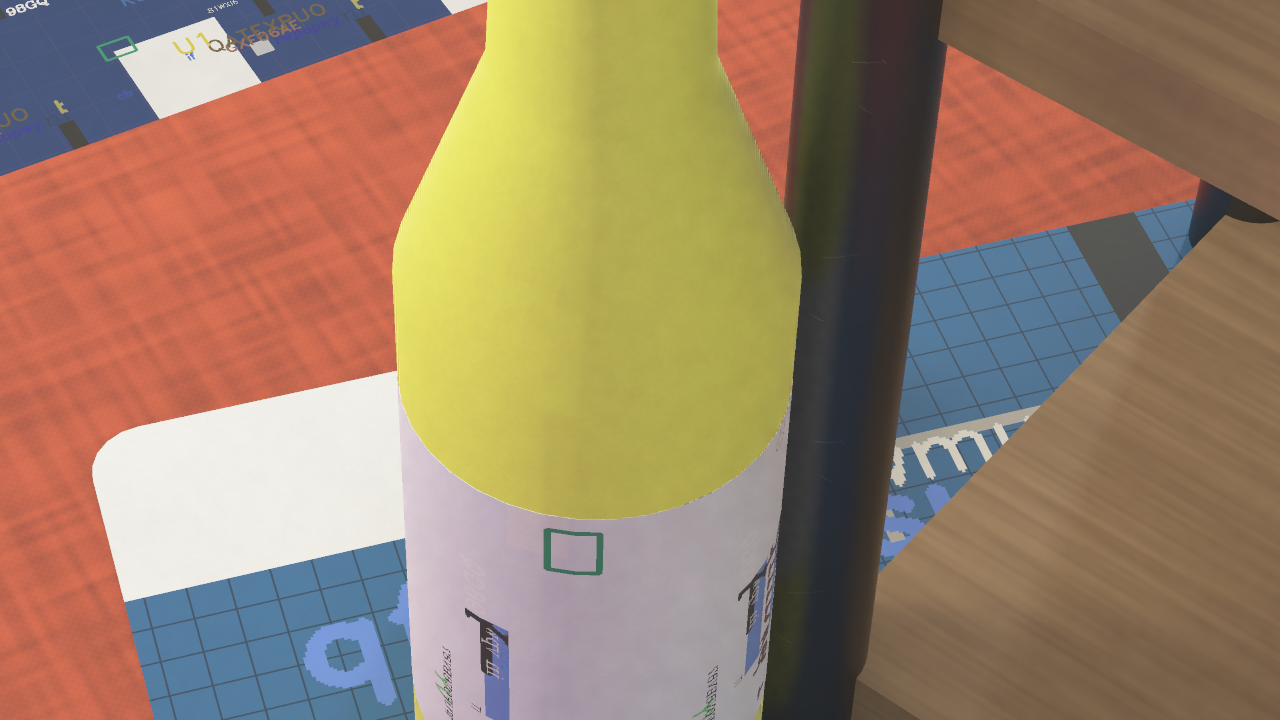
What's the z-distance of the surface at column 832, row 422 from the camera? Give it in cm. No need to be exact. 49 cm.
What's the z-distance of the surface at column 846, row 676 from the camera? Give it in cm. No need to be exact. 55 cm.
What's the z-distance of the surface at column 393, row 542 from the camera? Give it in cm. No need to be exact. 59 cm.
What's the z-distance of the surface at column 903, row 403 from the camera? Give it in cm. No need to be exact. 62 cm.
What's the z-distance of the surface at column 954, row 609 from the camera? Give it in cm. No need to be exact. 56 cm.
